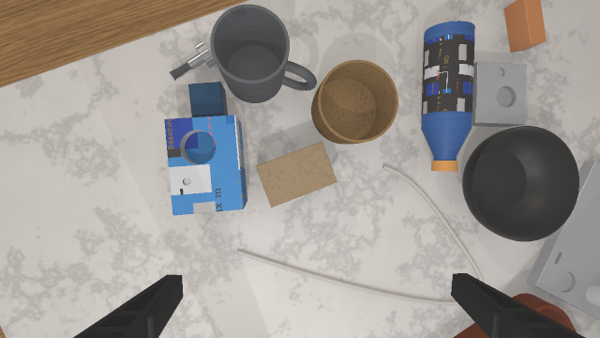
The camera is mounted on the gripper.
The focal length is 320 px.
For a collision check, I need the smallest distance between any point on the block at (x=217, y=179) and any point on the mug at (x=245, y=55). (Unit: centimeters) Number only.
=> 2.7
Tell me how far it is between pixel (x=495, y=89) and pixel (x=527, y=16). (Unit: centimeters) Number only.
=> 9.8
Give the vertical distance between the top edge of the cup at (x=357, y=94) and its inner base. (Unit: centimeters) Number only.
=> 5.9
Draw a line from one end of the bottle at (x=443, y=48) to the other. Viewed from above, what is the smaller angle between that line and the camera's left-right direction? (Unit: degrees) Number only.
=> 89
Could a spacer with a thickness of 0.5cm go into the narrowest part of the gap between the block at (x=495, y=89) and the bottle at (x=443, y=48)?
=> yes
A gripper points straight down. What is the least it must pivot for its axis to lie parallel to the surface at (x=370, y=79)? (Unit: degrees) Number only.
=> 2
